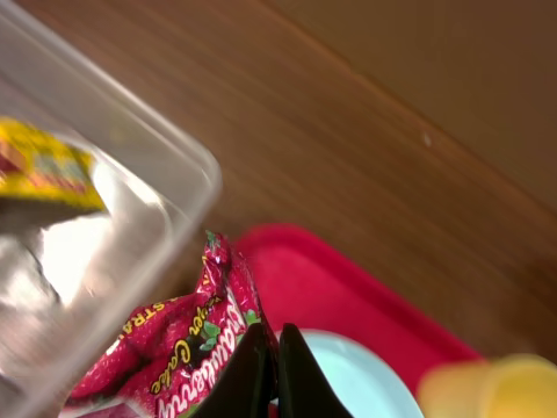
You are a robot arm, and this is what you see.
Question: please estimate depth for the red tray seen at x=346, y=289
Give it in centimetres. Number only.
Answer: 30.4

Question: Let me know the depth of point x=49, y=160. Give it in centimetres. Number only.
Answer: 26.0

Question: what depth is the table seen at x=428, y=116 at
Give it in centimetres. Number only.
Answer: 38.3

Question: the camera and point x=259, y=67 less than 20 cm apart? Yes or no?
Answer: No

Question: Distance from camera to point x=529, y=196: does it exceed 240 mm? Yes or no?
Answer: Yes

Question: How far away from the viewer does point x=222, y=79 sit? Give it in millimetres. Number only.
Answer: 354

